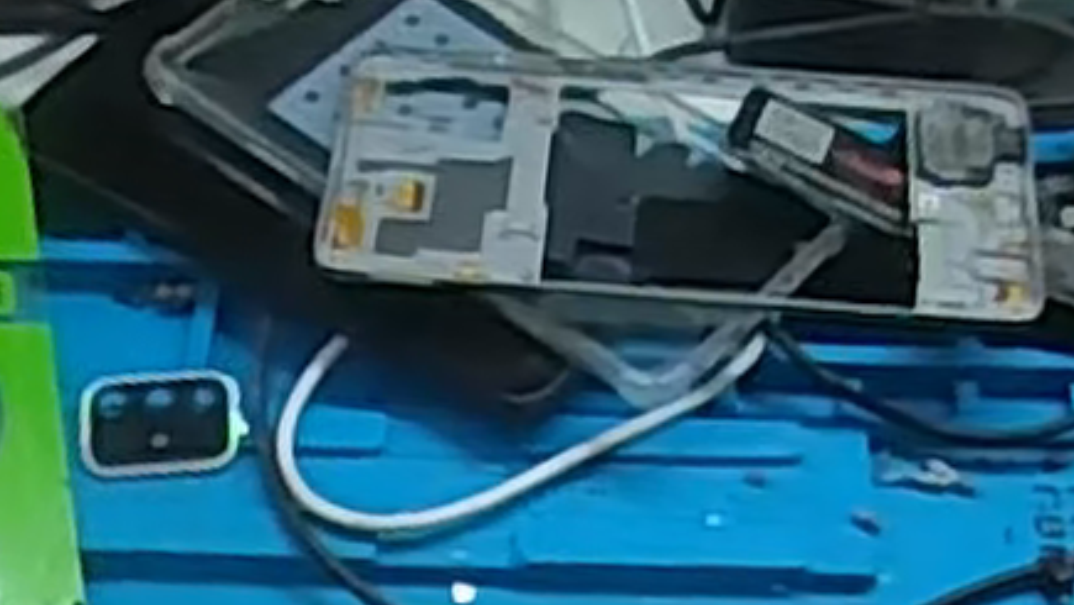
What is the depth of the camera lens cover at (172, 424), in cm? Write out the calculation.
Opposite edges: (77, 432), (247, 422)
Real span: about 3.9 cm
Span in the image = sqrt((247 - 77)^2 + (432 - 422)^2) = 170 px
Focal length: about 1920 px
Depth = focal length * real span / span in the image = 1920 * 3.9 / 170 = 44.0 cm
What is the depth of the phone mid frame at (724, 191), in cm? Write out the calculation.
Opposite edges: (328, 159), (1039, 209)
Real span: about 16.7 cm
Span in the image = sqrt((1039 - 328)^2 + (209 - 159)^2) = 713 px
Depth = focal length * real span / span in the image = 1920 * 16.7 / 713 = 45.0 cm
